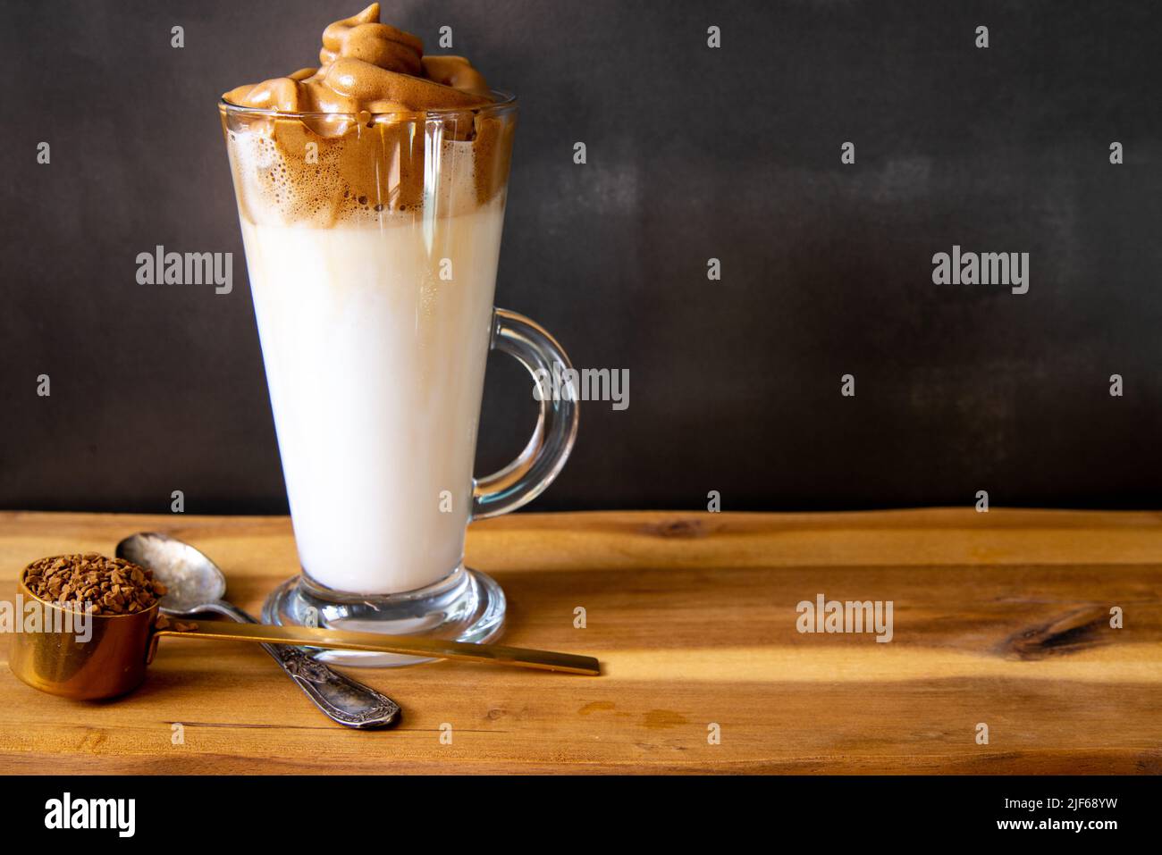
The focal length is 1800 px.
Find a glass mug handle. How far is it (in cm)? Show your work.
Position in the image: (549, 421)
Endpoints: (518, 507), (539, 325)
Span in the image = sqrt((539 - 518)^2 + (507 - 325)^2) = 183 px
Real span ≈ 5.1 cm
Distance = focal length * real span / span in the image = 1800 * 5.1 / 183 = 50.2 cm
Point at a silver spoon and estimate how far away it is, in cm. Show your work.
Position in the image: (210, 592)
Endpoints: (129, 537), (387, 725)
Span in the image = sqrt((387 - 129)^2 + (725 - 537)^2) = 319 px
Real span ≈ 8.9 cm
Distance = focal length * real span / span in the image = 1800 * 8.9 / 319 = 50.2 cm
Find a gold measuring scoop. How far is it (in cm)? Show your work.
Position in the image: (138, 647)
Endpoints: (12, 647), (599, 666)
Span in the image = sqrt((599 - 12)^2 + (666 - 647)^2) = 587 px
Real span ≈ 14.6 cm
Distance = focal length * real span / span in the image = 1800 * 14.6 / 587 = 44.8 cm
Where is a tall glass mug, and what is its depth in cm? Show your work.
Position in the image: (387, 358)
Endpoints: (364, 116), (415, 660)
Span in the image = sqrt((415 - 364)^2 + (660 - 116)^2) = 546 px
Real span ≈ 14.1 cm
Distance = focal length * real span / span in the image = 1800 * 14.1 / 546 = 46.5 cm
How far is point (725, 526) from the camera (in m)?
0.571
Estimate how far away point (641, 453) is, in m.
0.586
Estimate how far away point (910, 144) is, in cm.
55.5
